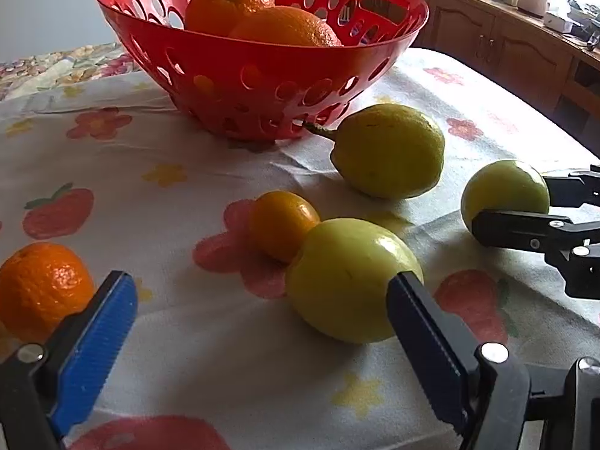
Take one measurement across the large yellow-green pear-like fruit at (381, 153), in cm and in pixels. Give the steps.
Real span ≈ 5.4 cm
Edge pixels: (367, 106), (396, 199)
Apparent span = √((396 − 367)² + (199 − 106)²) = 97 px
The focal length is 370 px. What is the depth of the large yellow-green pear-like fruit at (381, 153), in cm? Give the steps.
Distance from the camera = focal length × real span / apparent span = 370 × 5.4 / 97 = 20.6 cm
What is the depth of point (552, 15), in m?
0.96
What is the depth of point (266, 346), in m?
0.14
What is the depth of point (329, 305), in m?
0.12
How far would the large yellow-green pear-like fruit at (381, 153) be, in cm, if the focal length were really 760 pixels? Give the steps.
Distance from the camera = focal length × real span / apparent span = 760 × 5.4 / 97 = 42.3 cm
